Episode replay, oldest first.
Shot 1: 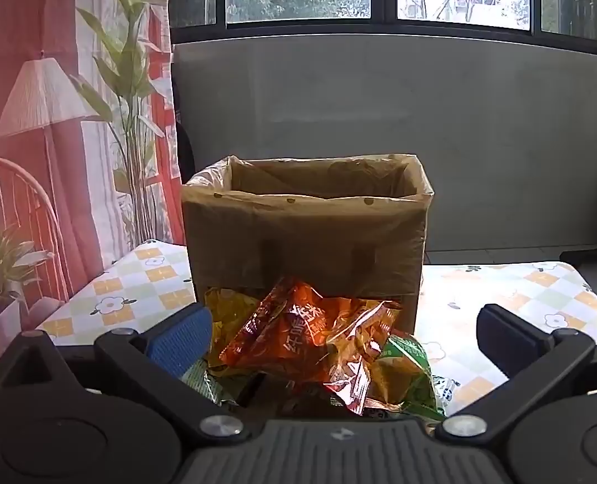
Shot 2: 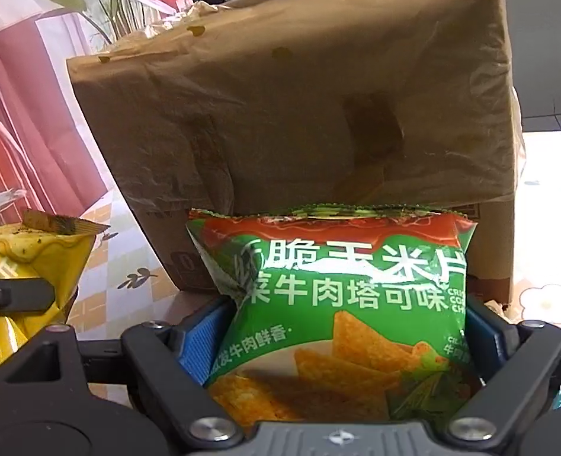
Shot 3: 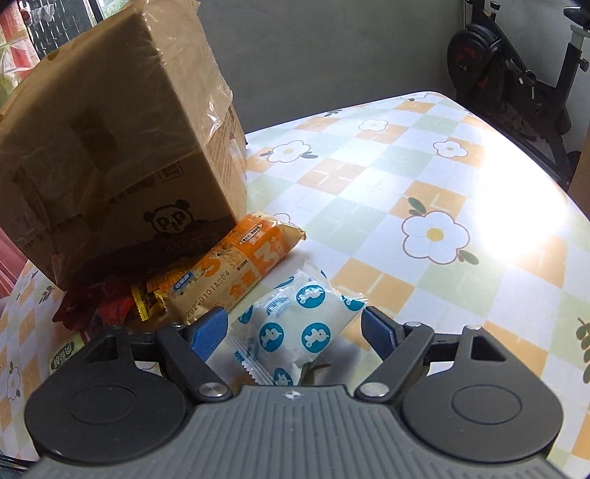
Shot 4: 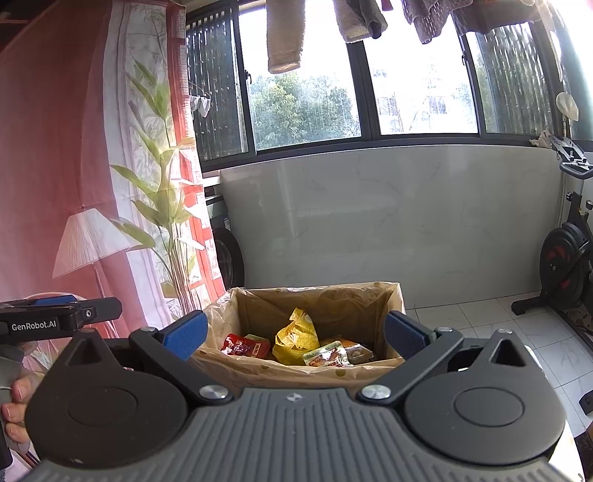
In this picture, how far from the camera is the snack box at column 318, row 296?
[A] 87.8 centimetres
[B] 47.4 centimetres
B
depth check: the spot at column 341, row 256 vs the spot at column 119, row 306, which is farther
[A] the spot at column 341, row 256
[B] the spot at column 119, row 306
A
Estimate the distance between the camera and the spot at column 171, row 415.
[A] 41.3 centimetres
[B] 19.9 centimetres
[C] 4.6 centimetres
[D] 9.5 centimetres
C
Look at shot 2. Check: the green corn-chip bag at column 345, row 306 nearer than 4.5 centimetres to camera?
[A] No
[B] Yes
A
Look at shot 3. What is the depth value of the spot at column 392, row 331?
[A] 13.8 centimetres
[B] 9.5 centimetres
B
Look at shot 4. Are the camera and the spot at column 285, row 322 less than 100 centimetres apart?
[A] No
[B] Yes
B
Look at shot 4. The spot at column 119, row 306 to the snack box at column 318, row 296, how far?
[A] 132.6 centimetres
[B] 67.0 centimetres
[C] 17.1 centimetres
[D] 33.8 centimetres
D
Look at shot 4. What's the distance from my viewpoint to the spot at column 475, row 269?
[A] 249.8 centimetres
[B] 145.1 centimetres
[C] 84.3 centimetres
B
